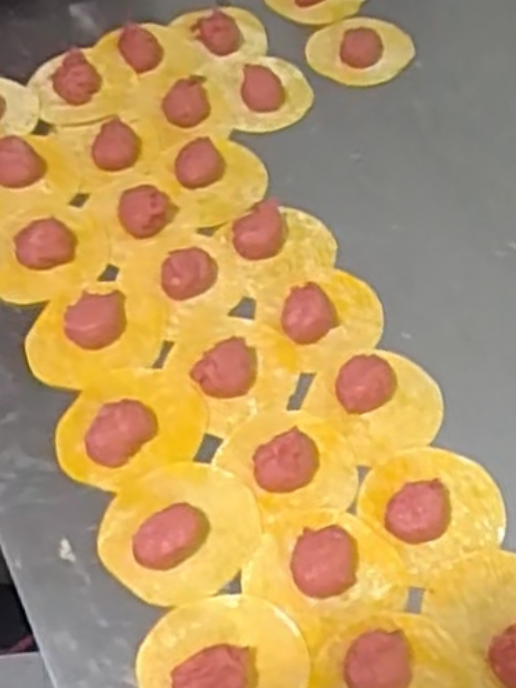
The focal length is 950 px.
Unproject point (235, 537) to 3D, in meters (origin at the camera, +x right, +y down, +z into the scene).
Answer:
(-0.012, 0.107, 0.532)

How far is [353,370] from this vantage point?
0.568 meters

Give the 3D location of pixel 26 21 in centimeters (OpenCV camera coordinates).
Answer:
(-19.1, -27.0, 82.3)

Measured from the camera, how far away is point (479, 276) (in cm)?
63.5

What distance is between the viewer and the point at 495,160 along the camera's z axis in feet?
2.230

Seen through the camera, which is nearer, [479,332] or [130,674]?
[130,674]

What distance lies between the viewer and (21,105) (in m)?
0.742

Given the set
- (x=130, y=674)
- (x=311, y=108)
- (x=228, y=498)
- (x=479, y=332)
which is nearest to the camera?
(x=130, y=674)

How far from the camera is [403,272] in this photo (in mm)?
637

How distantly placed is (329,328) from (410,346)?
0.053 m

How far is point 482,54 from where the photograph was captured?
744 mm

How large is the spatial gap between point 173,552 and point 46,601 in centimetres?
7.2

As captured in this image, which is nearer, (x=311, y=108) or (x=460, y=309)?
(x=460, y=309)

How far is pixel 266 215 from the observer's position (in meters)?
0.659

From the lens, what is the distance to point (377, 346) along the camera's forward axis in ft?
1.951

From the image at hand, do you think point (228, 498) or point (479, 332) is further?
point (479, 332)

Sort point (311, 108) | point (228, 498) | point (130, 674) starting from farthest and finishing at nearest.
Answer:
point (311, 108), point (228, 498), point (130, 674)

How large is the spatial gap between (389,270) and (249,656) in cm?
27.3

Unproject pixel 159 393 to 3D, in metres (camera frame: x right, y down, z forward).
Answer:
(-0.059, 0.030, 0.593)

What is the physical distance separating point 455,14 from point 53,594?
21.61 inches

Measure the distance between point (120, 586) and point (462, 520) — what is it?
0.190 m

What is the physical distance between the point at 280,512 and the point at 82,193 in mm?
286

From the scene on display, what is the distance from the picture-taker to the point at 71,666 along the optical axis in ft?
1.636
